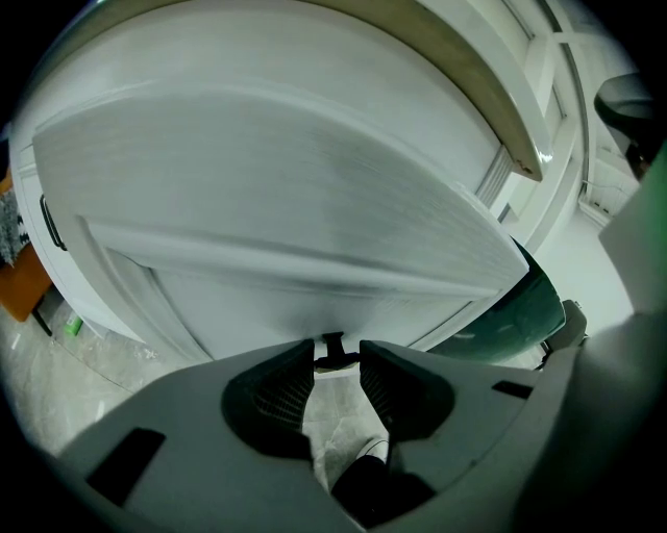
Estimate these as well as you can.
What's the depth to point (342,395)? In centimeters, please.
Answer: 49.6 centimeters
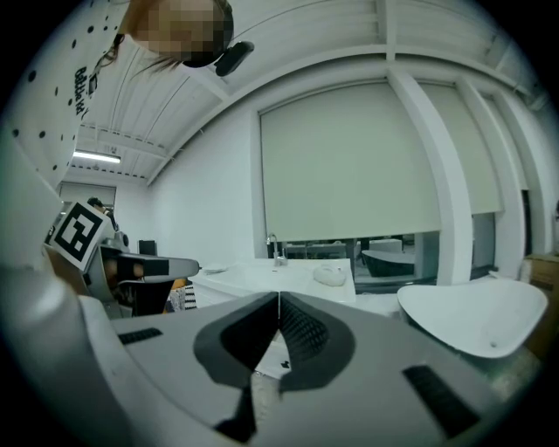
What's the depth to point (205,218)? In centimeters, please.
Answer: 144.3 centimeters
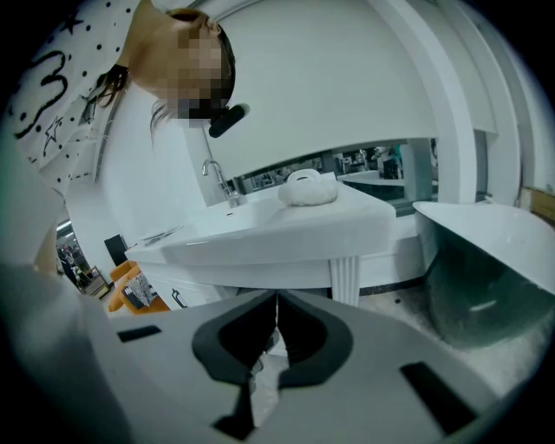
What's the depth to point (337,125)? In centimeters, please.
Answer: 57.3 centimeters
